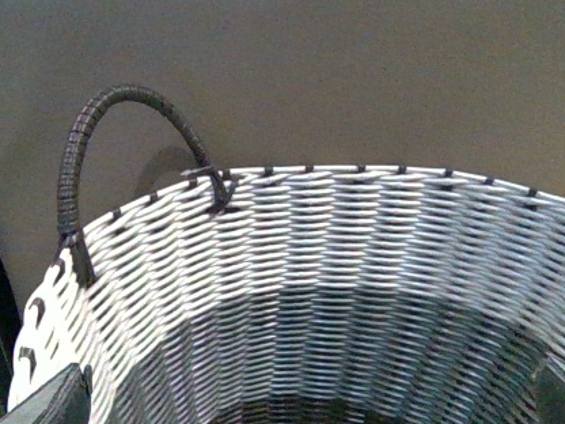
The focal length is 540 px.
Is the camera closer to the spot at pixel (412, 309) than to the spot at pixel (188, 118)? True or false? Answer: false
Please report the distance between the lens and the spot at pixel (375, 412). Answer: about 455mm
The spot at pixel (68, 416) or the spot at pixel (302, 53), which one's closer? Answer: the spot at pixel (68, 416)
